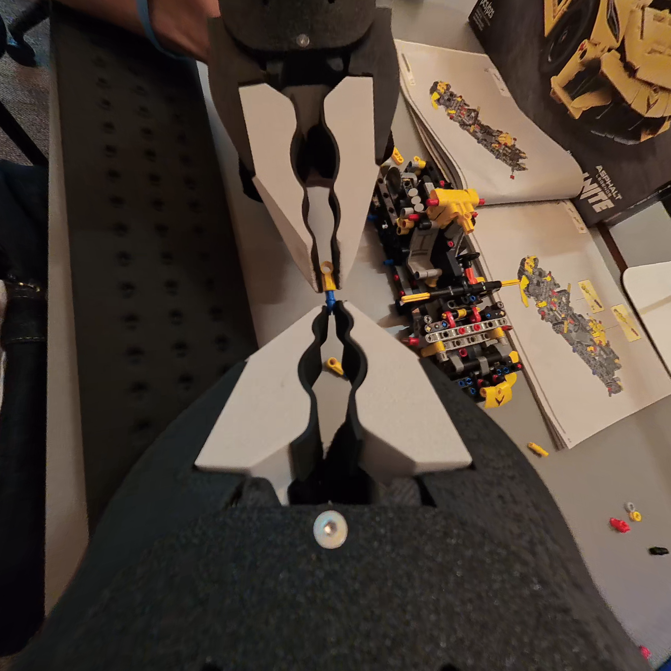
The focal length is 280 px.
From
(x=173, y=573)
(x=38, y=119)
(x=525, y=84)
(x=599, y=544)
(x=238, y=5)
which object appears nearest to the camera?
(x=173, y=573)

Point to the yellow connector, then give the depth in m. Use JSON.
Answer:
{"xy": [327, 276], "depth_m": 0.153}

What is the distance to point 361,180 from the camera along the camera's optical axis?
142 mm

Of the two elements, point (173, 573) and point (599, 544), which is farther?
point (599, 544)

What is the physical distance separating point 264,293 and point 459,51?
47.7 centimetres

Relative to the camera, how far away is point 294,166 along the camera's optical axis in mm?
138

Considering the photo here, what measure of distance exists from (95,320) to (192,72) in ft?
0.77

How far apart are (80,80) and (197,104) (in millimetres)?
78

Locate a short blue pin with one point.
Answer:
[330,300]

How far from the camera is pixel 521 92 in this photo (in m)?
0.39

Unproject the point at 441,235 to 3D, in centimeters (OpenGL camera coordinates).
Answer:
(9.1, 8.6, -24.1)

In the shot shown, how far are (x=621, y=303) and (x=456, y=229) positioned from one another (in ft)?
0.89

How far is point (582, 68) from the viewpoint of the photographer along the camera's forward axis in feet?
1.09

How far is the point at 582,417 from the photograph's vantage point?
0.886ft

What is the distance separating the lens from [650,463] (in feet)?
0.91

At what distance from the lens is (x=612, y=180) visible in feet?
1.09

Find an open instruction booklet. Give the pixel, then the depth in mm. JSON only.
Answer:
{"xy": [581, 326], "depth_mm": 307}

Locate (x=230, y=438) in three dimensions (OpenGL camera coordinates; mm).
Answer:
(-26, -26, -70)

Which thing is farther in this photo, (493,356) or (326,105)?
(493,356)

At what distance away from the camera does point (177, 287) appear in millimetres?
186
